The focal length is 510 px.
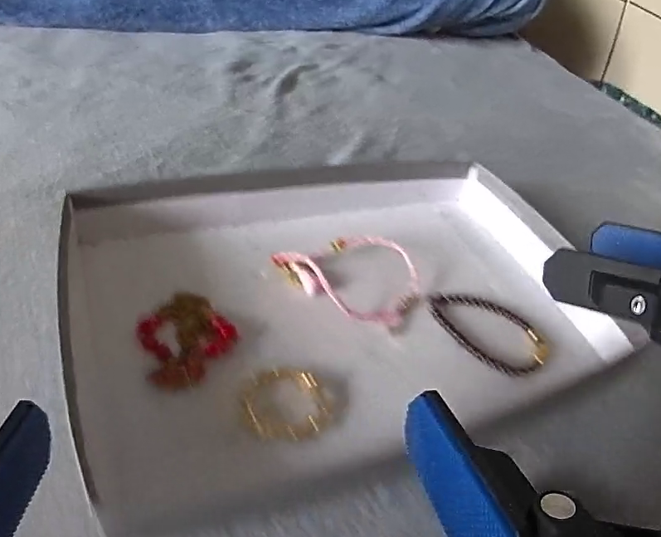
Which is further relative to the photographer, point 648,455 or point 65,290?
point 648,455

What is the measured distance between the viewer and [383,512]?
19.1 cm

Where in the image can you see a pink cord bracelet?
[355, 281]

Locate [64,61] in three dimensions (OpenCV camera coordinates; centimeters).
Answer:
(-30.2, -24.7, 50.6)

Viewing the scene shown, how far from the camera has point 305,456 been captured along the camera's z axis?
0.204m

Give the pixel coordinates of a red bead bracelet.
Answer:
(185, 339)

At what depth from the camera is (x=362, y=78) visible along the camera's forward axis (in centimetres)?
58.3

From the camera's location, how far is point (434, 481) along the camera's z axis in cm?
10.1

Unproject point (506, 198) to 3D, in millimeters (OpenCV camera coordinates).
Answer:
(130, -50, 356)

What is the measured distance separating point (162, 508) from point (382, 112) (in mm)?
432

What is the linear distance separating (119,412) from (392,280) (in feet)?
0.566

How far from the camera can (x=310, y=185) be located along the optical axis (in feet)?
1.063

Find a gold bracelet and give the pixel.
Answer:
(293, 406)

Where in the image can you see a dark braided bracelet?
(492, 331)

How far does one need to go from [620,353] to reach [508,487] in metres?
0.243

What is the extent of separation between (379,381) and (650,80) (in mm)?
1429

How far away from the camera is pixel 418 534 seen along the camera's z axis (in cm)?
18.6

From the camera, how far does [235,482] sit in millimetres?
187

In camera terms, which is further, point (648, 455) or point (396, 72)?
point (396, 72)

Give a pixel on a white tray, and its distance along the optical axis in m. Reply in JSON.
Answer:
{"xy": [504, 207], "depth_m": 0.357}

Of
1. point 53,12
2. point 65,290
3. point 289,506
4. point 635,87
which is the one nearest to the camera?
point 289,506

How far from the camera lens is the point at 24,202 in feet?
0.961
